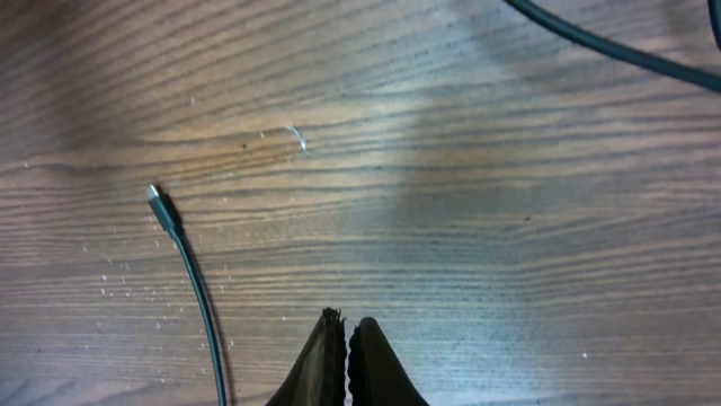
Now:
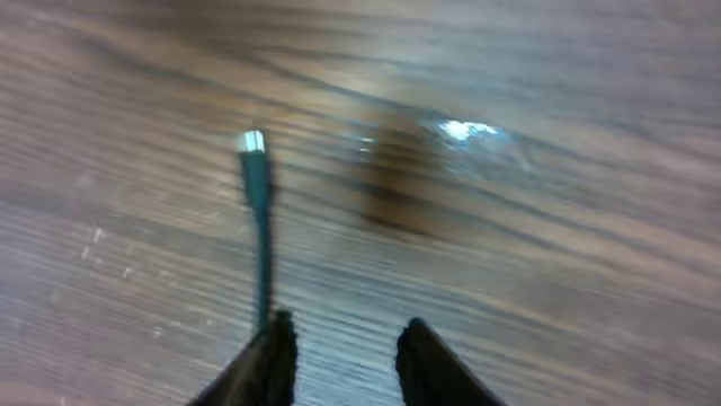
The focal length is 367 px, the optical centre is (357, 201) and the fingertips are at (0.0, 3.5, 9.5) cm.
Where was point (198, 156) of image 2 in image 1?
[133, 211]
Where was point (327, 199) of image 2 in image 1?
[208, 209]
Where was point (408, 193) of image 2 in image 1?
[249, 188]
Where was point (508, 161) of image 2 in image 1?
[294, 146]
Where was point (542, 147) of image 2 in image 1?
[305, 128]
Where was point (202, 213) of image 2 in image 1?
[149, 244]
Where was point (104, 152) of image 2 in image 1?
[87, 229]
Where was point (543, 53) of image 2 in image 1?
[283, 70]
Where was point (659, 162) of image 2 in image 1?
[378, 109]
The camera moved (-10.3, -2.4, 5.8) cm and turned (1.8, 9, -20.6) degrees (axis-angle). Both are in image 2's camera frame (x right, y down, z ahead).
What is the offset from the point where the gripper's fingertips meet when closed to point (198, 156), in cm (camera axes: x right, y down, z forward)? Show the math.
In image 1: (133, 211)
Lens distortion: small
Without the rotation = (133, 211) rotated by (-1.8, -9, 20.6) degrees = (57, 124)
Disparity in x = 57 − 198 = -141 px
Pixels from centre = 57 − 357 = -300 px
Depth = (focal length × move right − pixels from centre × move ahead) ÷ disparity = (367 × (-10.3) − (-300) × 5.8) ÷ (-141) = (-3780.1 − (-1740)) ÷ (-141) = -2040.1 ÷ (-141) = 14.5 cm
Right of the camera = (x − centre x) × depth ÷ focal length = (198 − 357) × 14.5 ÷ 367 = -6.3 cm
Down from the camera = (y − centre y) × depth ÷ focal length = (156 − 201) × 14.5 ÷ 367 = -1.8 cm
Offset = (right, down, depth) − fingertips = (-6.3, -1.8, 14.5) − (0.0, 3.5, 9.5) = (-6.3, -5.3, 5.0) cm
Between the fingers? no
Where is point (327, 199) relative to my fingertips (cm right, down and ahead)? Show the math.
In image 1: (208, 209)
Lens distortion: small
Without the rotation = (208, 209) rotated by (-1.8, -9, 20.6) degrees = (142, 153)
Disparity in x = 142 − 327 = -185 px
Pixels from centre = 142 − 357 = -215 px
Depth = (focal length × move right − pixels from centre × move ahead) ÷ disparity = (367 × (-10.3) − (-215) × 5.8) ÷ (-185) = (-3780.1 − (-1247)) ÷ (-185) = -2533.1 ÷ (-185) = 13.7 cm
Right of the camera = (x − centre x) × depth ÷ focal length = (327 − 357) × 13.7 ÷ 367 = -1.1 cm
Down from the camera = (y − centre y) × depth ÷ focal length = (199 − 201) × 13.7 ÷ 367 = -0.1 cm
Offset = (right, down, depth) − fingertips = (-1.1, -0.1, 13.7) − (0.0, 3.5, 9.5) = (-1.1, -3.6, 4.2) cm
Between the fingers? no
